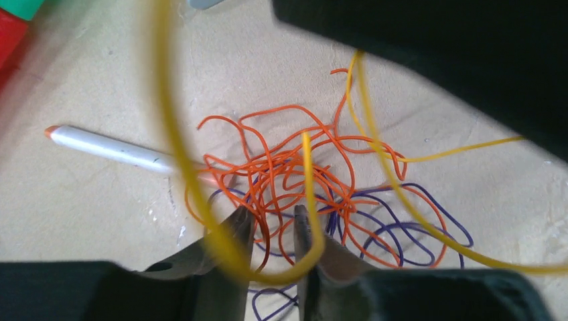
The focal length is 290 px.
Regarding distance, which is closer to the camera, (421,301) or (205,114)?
(421,301)

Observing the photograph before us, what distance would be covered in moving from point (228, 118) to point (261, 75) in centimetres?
3.5

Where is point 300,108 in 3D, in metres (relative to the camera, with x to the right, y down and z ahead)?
(0.008, -0.035, 0.186)

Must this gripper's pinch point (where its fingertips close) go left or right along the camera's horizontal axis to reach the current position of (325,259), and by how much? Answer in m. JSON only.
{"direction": "right", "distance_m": 0.018}

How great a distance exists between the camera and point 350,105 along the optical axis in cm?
18.5

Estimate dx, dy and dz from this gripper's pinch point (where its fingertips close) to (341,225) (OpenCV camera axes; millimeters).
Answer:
(43, 16, 42)

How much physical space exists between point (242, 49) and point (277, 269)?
14.6 cm

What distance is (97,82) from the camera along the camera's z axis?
188 millimetres

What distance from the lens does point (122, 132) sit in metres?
0.190

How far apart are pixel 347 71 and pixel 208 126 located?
0.095 metres

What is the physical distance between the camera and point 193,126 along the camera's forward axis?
0.620 feet

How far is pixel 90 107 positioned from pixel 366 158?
18.6cm

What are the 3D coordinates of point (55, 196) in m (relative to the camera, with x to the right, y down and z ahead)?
(-0.159, 0.023, 0.195)

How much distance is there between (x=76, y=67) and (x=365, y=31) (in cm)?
21.0

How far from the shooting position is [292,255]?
19.1cm

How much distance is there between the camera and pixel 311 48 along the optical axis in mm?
183

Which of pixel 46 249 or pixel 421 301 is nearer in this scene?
pixel 421 301

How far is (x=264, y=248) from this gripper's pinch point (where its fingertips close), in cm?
5.1

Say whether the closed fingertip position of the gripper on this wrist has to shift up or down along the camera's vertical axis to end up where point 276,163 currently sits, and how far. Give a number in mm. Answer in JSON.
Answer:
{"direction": "up", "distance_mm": 25}

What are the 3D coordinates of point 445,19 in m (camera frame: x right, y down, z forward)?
(0.024, -0.022, 0.043)

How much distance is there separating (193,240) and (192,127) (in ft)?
0.250

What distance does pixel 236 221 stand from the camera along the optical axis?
115mm

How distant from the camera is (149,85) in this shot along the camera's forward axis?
0.616 feet

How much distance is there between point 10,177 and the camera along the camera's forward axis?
0.638 ft
